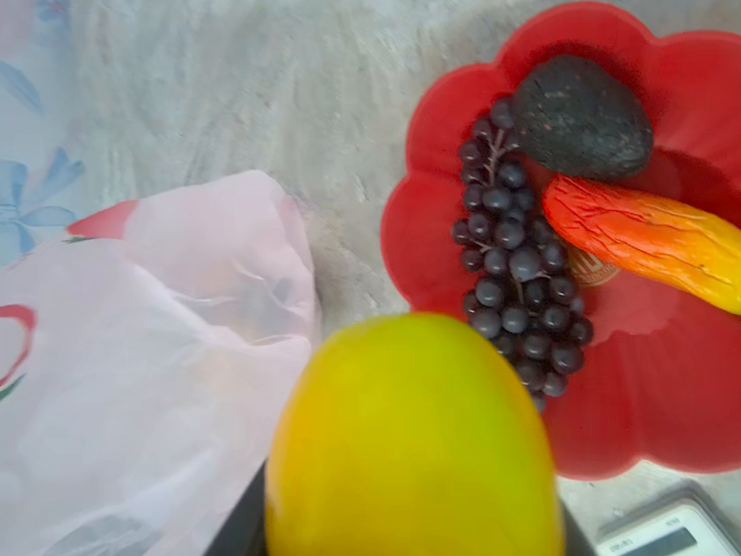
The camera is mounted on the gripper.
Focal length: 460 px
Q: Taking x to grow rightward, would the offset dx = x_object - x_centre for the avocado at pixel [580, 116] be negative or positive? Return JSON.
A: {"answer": "positive"}
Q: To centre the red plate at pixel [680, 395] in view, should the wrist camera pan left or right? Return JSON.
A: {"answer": "right"}
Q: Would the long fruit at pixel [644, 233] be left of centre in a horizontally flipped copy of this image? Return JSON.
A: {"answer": "yes"}
